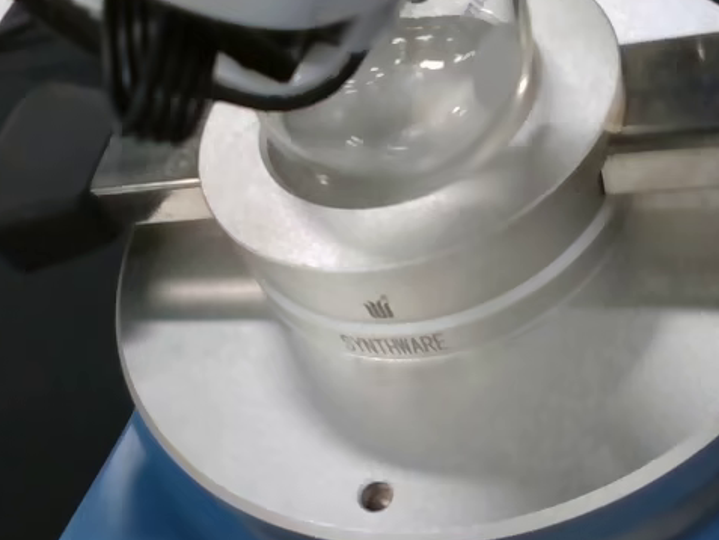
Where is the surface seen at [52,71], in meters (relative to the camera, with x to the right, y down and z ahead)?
(-0.140, -0.090, 0.415)

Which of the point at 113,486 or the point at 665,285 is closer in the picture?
the point at 665,285

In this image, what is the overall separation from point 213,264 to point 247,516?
0.055 m

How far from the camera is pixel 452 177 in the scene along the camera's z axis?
5.82 inches

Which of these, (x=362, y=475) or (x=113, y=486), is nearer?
(x=362, y=475)

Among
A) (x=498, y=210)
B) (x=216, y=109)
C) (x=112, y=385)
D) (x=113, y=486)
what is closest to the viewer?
(x=498, y=210)

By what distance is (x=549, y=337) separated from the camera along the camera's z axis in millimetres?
158

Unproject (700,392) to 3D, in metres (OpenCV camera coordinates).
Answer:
(0.052, 0.019, 0.145)

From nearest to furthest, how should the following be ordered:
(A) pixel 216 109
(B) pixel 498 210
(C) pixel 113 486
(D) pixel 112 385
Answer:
1. (B) pixel 498 210
2. (A) pixel 216 109
3. (C) pixel 113 486
4. (D) pixel 112 385

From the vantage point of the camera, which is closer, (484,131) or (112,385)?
(484,131)

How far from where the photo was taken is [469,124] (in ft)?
0.481

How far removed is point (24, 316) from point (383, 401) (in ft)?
0.635

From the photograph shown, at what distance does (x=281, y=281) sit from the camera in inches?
6.22

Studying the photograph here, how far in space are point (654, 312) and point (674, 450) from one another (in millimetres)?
25

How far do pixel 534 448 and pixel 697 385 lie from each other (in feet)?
0.087

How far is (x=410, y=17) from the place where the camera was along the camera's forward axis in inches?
5.71

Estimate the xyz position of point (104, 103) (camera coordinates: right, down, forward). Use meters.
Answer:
(-0.056, -0.037, 0.200)

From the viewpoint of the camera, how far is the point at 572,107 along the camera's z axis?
14.9 cm

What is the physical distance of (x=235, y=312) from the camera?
0.181 metres

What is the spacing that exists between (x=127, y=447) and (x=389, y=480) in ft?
0.287

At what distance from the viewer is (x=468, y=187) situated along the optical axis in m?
0.146

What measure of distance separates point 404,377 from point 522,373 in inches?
0.80

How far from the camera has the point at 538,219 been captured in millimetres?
144
